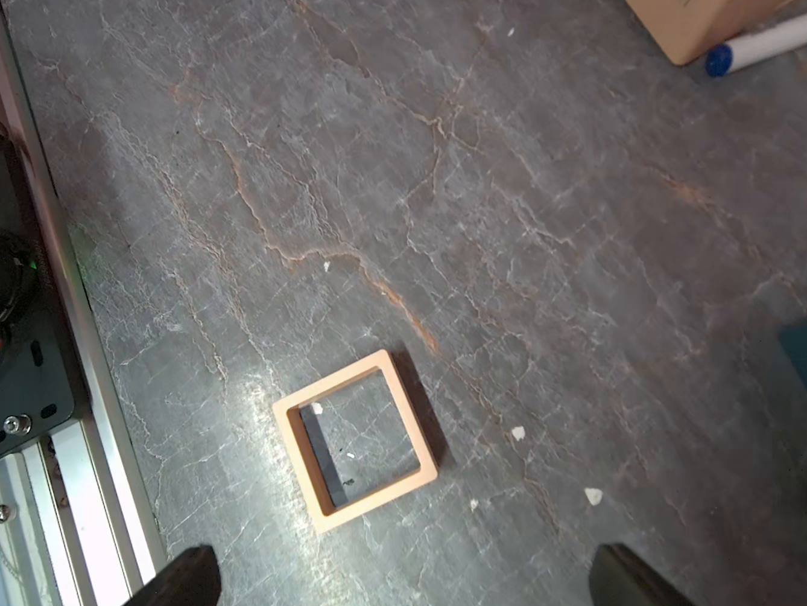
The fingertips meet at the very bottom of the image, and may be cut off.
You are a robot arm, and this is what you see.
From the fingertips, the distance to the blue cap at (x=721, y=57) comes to 30.5 centimetres.
